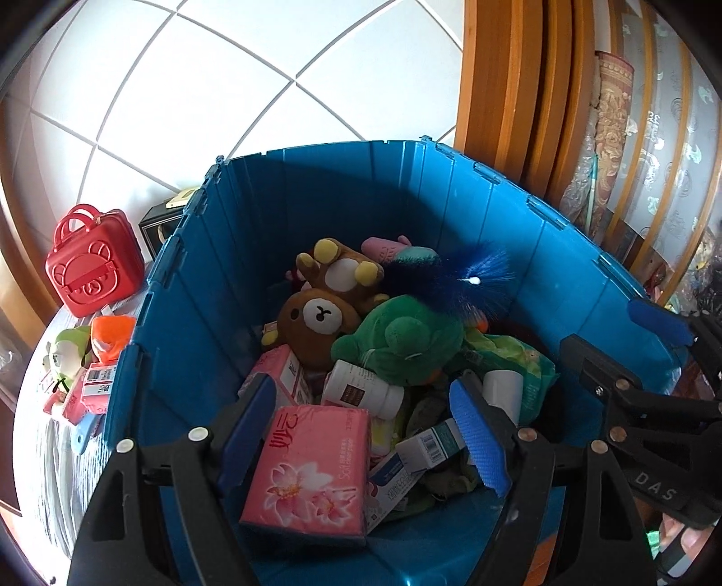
Q: Identify whichever of pixel 467,346 and pixel 424,317 lies farther from the camera. Reply in plain English.
A: Of pixel 467,346 and pixel 424,317, the more remote from the camera is pixel 467,346.
Q: What's the z-distance of pixel 529,96 from the camera? Reply in plain English.
A: From the viewpoint of this photo, pixel 529,96 is 0.478 m away.
Q: Which of these two is further from the camera: pixel 299,258, pixel 374,132? Reply in plain English.
A: Between pixel 374,132 and pixel 299,258, the one that lies farther from the camera is pixel 374,132.
